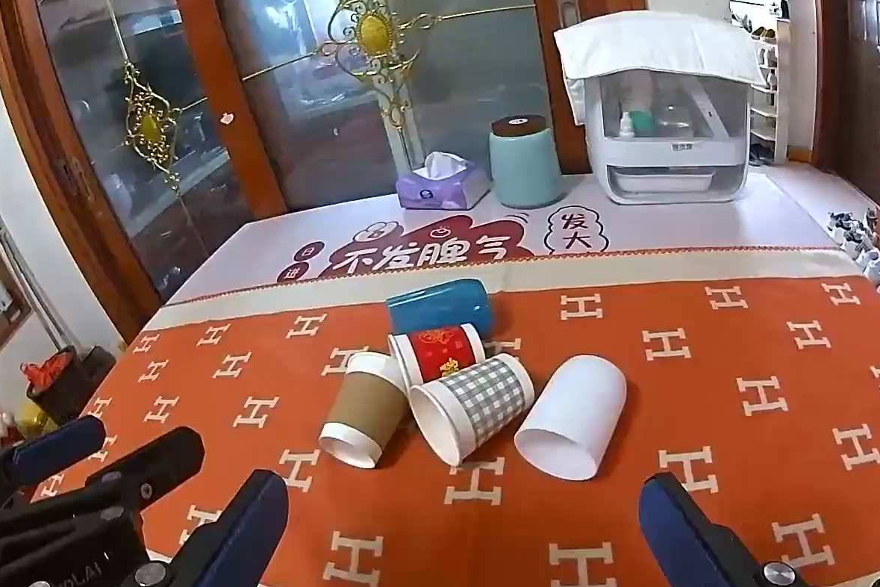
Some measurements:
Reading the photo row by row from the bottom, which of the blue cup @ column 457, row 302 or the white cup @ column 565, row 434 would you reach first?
the white cup
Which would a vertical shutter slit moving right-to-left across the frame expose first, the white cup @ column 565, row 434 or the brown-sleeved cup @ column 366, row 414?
the white cup
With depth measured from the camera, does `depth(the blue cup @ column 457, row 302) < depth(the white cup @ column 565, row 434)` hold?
no
